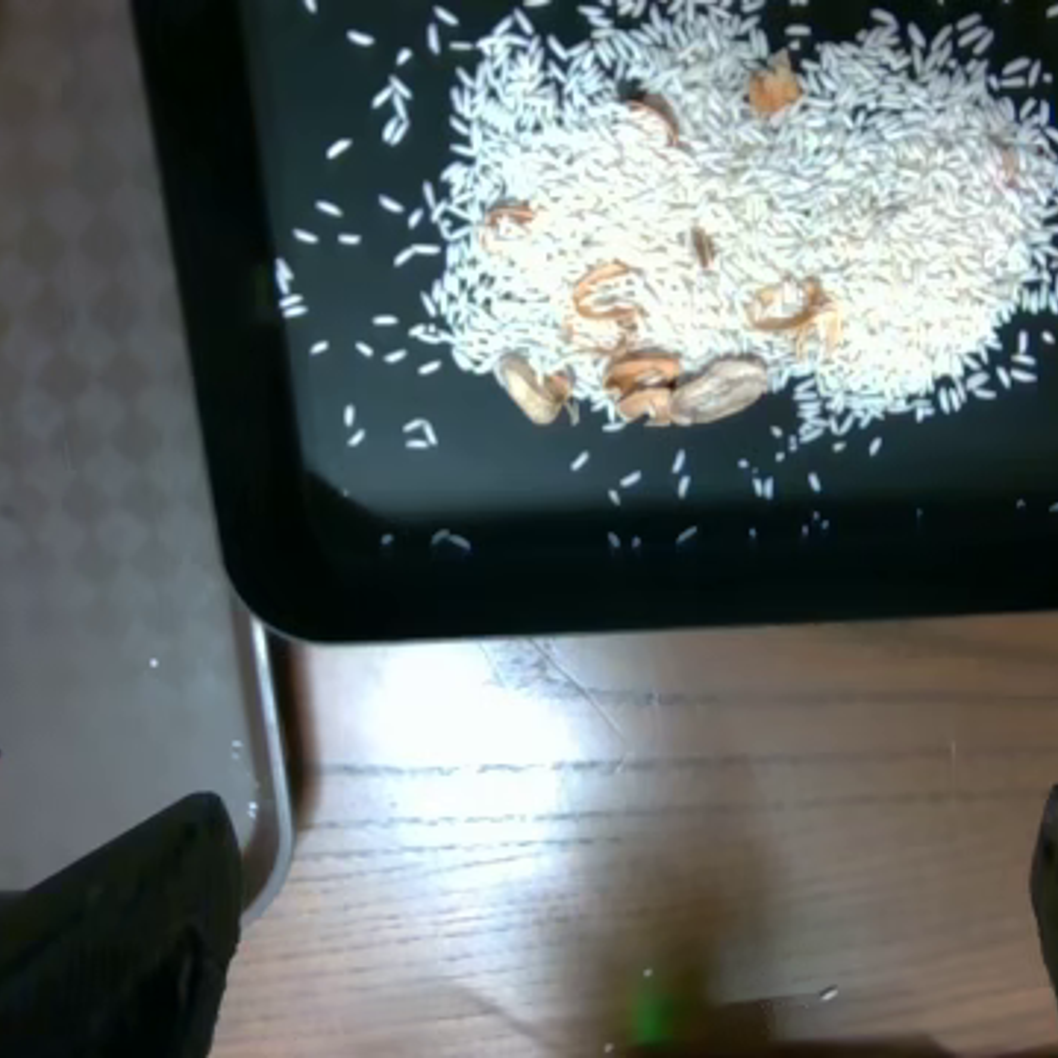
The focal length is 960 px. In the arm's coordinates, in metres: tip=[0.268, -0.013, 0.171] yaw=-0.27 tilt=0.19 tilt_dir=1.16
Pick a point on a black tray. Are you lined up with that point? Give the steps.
Black tray: at (1021, 509)
Where the gripper would land: (603, 495)
Error right in the image ≈ 0.120 m
Error up in the image ≈ -0.004 m
Image right, in the arm's axes = (cos(yaw), sin(yaw)) = (cos(-0.27), sin(-0.27)) = (0.964, -0.267)
Image up, in the arm's axes = (-sin(yaw), cos(yaw)) = (0.267, 0.964)
Move = error right × image right + error up × image up = 0.120 × (0.964, -0.267) + (-0.004) × (0.267, 0.964) = (0.115, -0.036) m
Goal = tip + move = (0.268, -0.013) + (0.115, -0.036) = (0.383, -0.049) m
Length of the move = √(0.115² + (-0.036)²) = 0.121 m
Lined up (within 0.02 m)? 0.121 ≥ 0.02, so no
